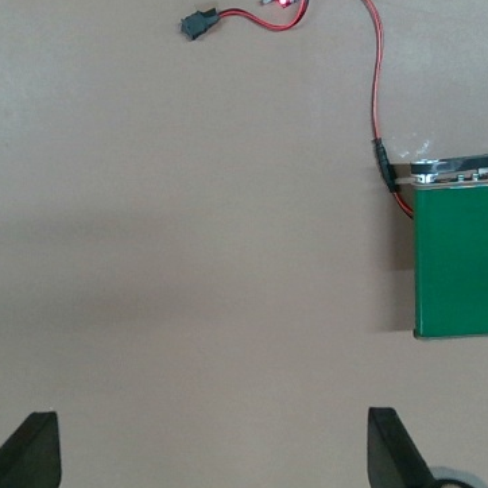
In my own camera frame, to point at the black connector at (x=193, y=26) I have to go up.
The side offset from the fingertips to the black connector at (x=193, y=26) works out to 5 cm left.
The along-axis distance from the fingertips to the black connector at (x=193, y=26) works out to 37 cm.
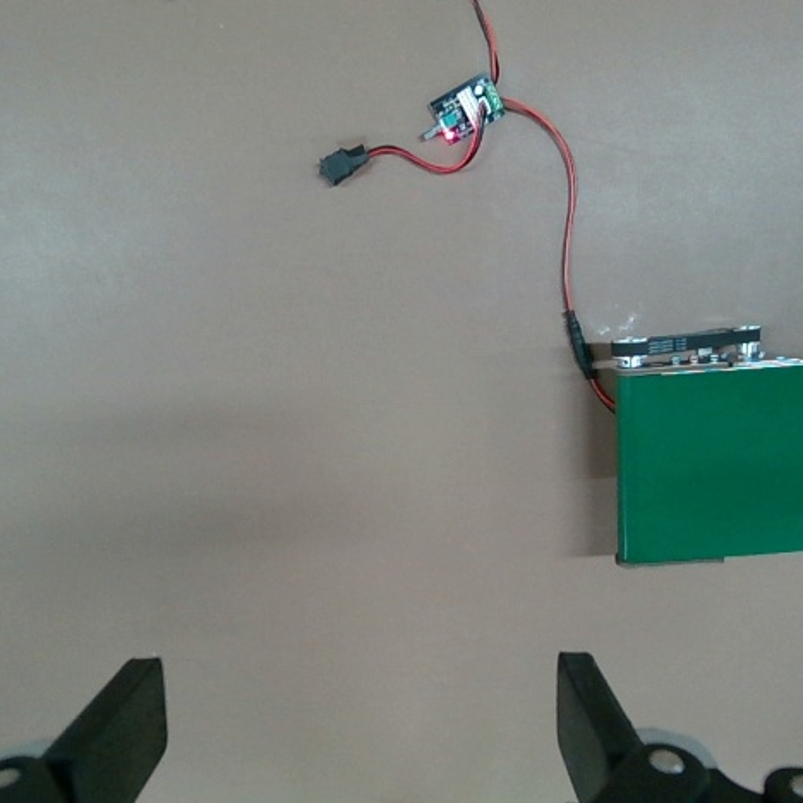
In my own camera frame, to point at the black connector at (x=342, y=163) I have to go up.
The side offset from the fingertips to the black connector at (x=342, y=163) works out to 4 cm left.
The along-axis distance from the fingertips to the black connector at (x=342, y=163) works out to 37 cm.
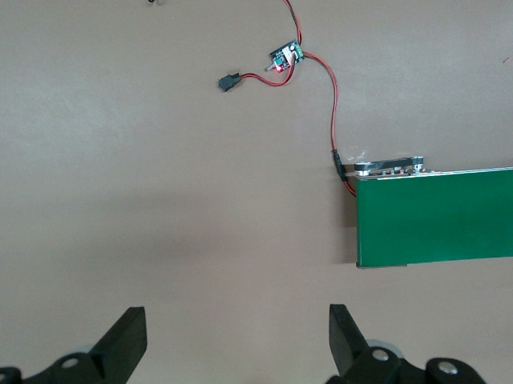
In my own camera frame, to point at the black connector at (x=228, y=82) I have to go up.
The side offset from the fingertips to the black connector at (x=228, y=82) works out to 4 cm left.
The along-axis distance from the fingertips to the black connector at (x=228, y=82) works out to 38 cm.
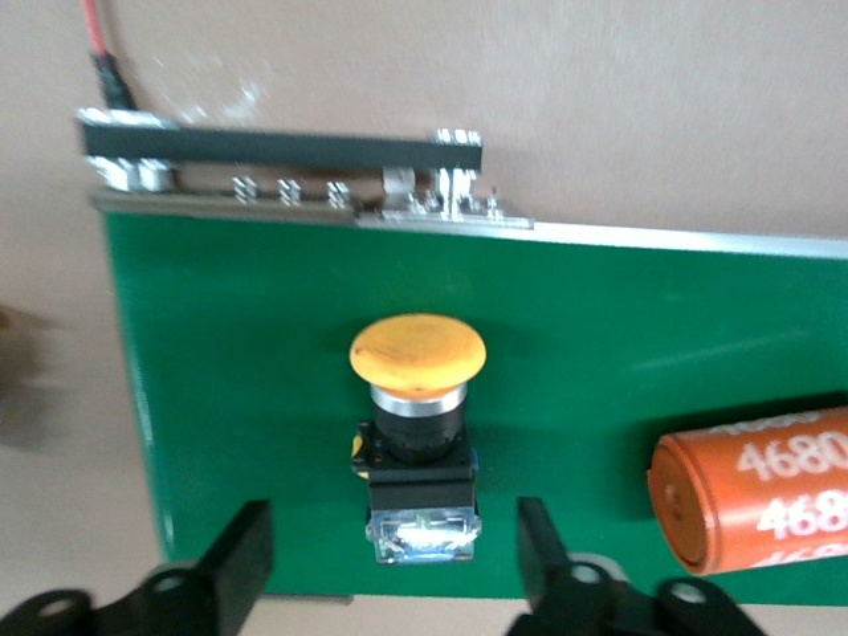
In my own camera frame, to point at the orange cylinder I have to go up.
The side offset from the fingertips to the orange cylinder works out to 11 cm right.
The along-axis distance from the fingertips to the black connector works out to 5 cm.
